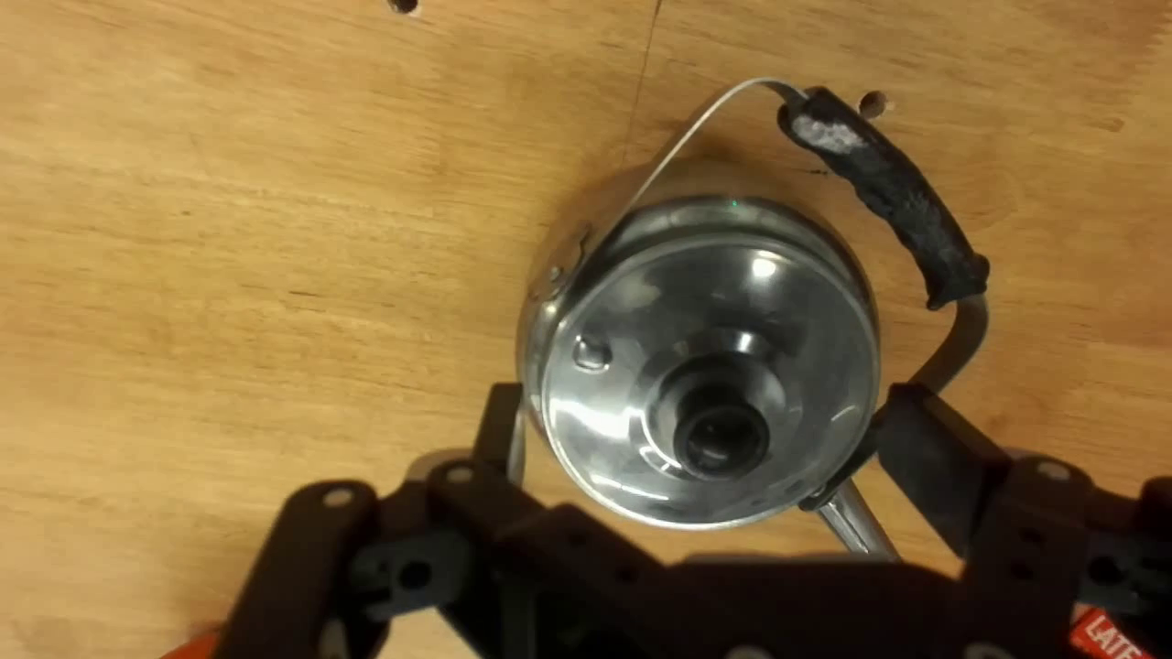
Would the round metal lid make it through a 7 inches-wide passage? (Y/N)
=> Y
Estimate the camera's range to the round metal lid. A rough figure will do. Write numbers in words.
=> seven inches
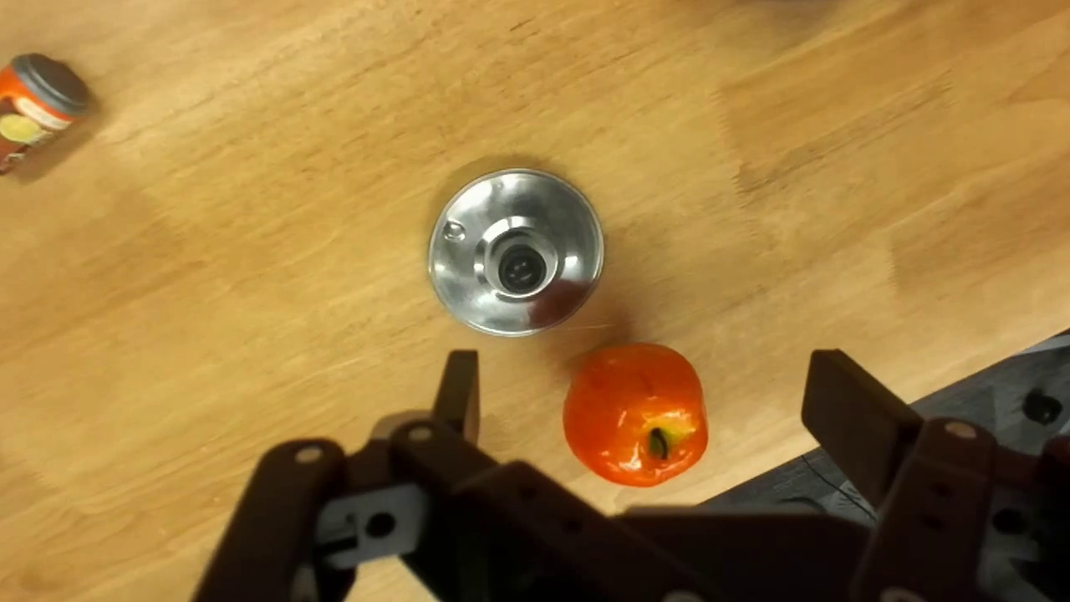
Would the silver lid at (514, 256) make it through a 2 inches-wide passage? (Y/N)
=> N
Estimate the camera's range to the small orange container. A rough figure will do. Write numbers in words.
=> ten inches
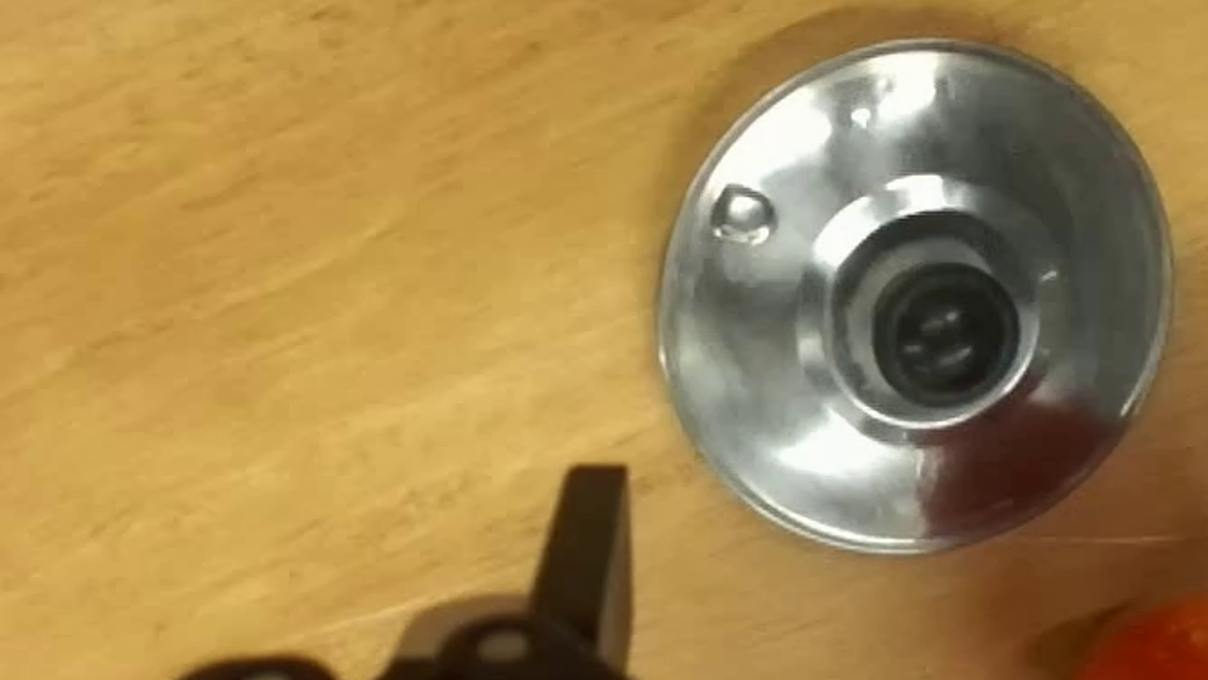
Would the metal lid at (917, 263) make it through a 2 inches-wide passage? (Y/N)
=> N
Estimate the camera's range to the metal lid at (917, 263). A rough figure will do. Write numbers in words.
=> nine inches
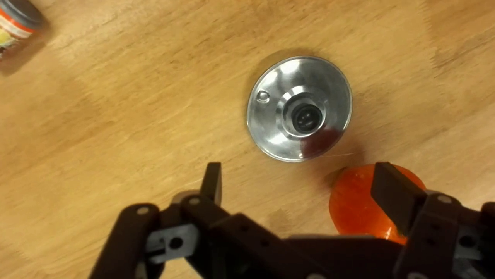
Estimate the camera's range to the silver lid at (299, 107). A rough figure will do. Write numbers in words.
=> nine inches
